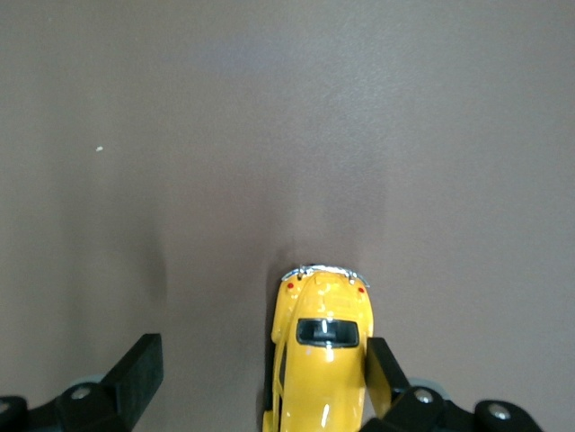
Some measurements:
Input: Give me the range from the camera to the spot at pixel (x=478, y=229).
[A] 31.0 centimeters
[B] 17.1 centimeters
[C] 56.3 centimeters
Output: [B] 17.1 centimeters
Input: Checking: how far is the spot at pixel (x=445, y=86) from my camera right now?
[A] 34.9 centimeters
[B] 74.9 centimeters
[C] 16.3 centimeters
[D] 7.6 centimeters
Output: [C] 16.3 centimeters
Input: What's the camera's distance to the spot at pixel (x=469, y=219)?
[A] 51.6 centimeters
[B] 17.0 centimeters
[C] 29.6 centimeters
Output: [B] 17.0 centimeters
Input: If I'm looking through this camera, how far away is the spot at pixel (x=199, y=260)?
[A] 10.5 centimeters
[B] 16.6 centimeters
Output: [B] 16.6 centimeters
